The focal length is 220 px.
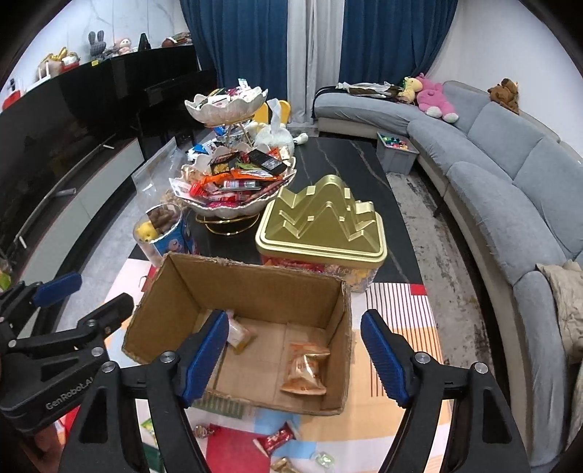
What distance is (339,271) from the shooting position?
13.91 inches

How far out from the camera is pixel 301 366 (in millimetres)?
268

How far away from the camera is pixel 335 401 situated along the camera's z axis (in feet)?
0.613

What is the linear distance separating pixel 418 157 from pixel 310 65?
148.5 centimetres

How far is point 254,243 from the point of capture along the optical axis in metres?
0.480

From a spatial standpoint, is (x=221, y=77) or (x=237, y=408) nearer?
(x=237, y=408)

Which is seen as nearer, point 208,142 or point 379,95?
point 208,142

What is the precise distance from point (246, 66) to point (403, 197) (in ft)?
6.637

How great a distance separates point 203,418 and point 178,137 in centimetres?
238.5

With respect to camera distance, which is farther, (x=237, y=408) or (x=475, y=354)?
(x=475, y=354)

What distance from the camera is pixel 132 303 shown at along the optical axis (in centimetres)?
12.9

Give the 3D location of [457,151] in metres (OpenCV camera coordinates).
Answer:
(0.918, -0.559, 0.934)

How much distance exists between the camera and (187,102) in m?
0.398

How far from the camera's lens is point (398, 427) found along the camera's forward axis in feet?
0.777

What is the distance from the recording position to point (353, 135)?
1581mm

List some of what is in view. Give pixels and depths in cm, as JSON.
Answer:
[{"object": "orange biscuit bag", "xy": [305, 366], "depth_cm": 26.6}, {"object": "cardboard box", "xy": [255, 283], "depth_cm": 27.4}]

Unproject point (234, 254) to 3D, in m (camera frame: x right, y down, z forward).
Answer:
(-0.125, 0.008, 0.459)

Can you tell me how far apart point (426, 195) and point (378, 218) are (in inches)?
48.51
